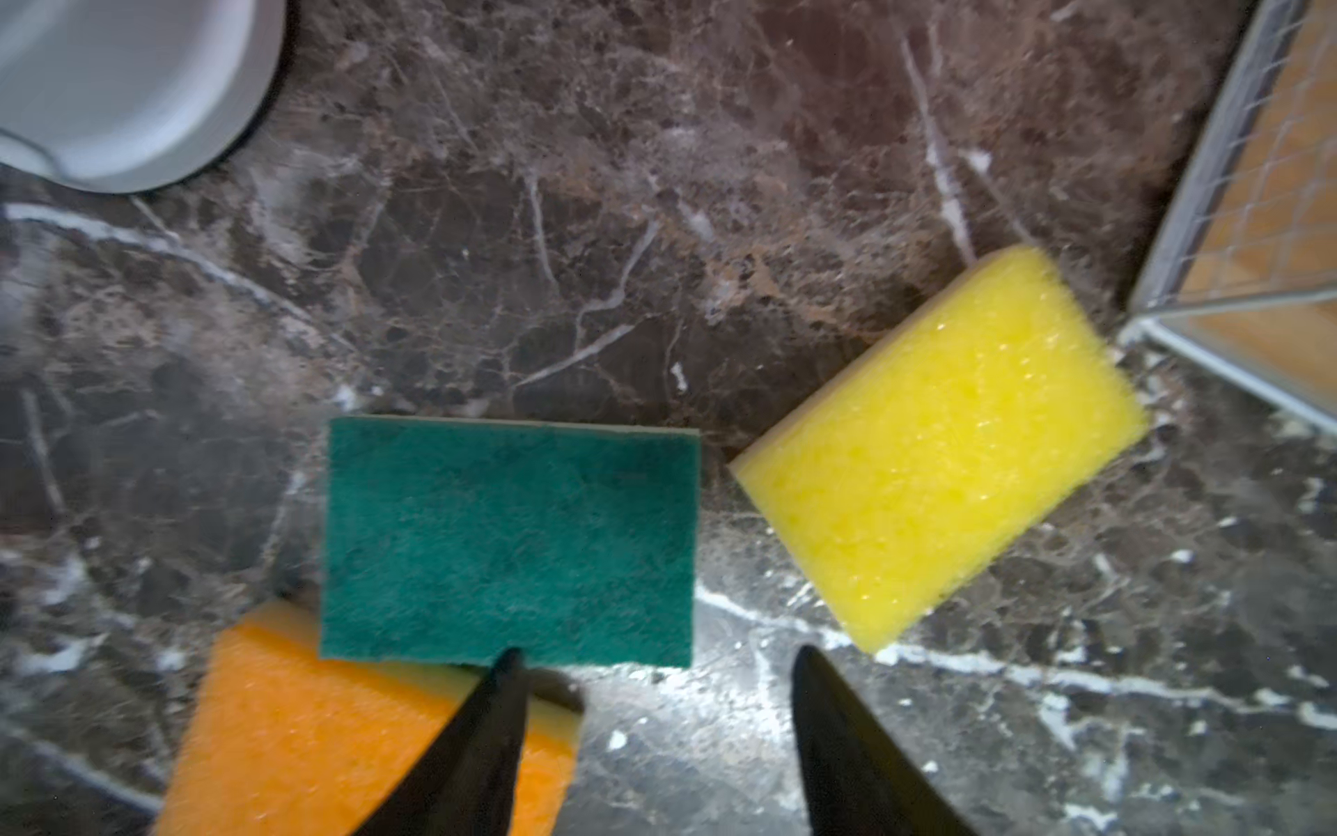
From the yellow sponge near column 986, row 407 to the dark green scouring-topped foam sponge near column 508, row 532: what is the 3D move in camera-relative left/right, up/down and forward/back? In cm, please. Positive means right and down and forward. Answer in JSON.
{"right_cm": -14.9, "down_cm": 3.6, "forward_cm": -0.1}
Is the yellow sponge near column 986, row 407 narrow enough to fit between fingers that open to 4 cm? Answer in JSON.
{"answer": false}
